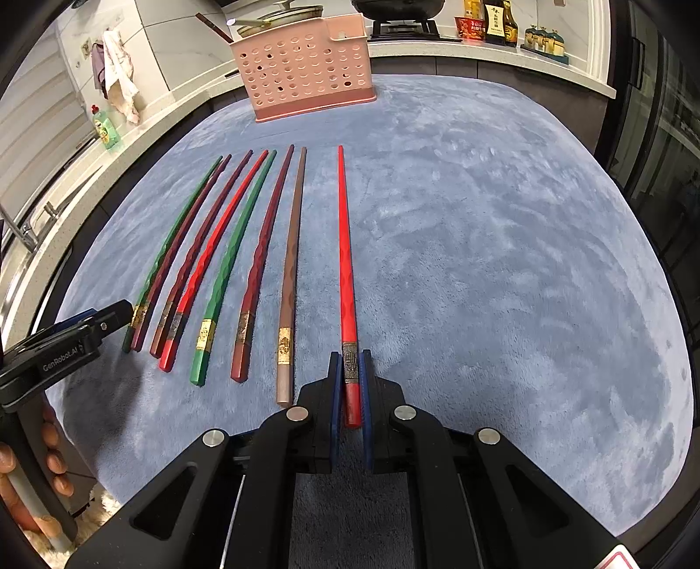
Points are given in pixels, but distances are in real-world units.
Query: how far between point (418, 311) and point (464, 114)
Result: Around 28.7 cm.
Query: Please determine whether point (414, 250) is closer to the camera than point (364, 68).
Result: Yes.
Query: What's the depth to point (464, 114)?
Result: Around 26.3 cm.
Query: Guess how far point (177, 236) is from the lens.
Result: Around 20.1 cm.
